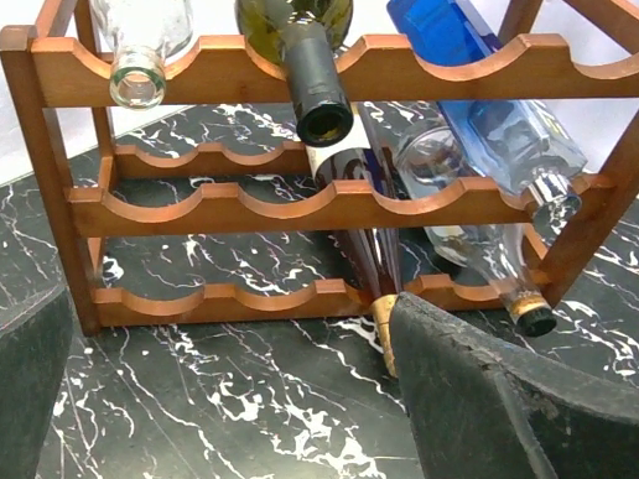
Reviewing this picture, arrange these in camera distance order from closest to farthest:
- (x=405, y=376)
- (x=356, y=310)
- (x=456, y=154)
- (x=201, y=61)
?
1. (x=405, y=376)
2. (x=201, y=61)
3. (x=356, y=310)
4. (x=456, y=154)

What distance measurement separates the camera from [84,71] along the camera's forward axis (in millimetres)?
282

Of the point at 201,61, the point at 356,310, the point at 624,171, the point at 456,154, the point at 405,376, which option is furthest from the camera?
the point at 456,154

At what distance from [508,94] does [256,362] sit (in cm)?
27.6

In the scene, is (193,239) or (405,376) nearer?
(405,376)

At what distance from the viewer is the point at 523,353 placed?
0.342ft

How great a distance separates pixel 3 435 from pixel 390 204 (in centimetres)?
34.0

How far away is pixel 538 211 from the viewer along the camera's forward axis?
0.413 meters

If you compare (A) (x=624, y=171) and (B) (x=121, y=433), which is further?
(A) (x=624, y=171)

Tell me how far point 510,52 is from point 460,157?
26.6 cm

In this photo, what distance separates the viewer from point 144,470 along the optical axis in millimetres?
373

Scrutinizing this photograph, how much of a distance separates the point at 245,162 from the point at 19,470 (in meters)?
0.520

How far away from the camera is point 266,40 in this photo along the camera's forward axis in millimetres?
313

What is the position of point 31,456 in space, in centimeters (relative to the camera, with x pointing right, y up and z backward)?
(-6.6, -5.0, -11.3)

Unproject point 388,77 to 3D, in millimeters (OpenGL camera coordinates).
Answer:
(39, 96, -327)

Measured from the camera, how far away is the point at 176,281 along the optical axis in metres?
0.499

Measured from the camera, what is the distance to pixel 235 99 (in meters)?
0.316

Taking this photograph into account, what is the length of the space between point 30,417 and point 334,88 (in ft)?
0.694

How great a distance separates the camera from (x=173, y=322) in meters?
0.459

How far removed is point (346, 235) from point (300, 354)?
0.119m

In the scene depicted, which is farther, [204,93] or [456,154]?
[456,154]

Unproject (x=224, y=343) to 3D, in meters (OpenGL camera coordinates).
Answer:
(-0.083, -0.090, -0.459)

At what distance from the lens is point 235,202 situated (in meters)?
0.373
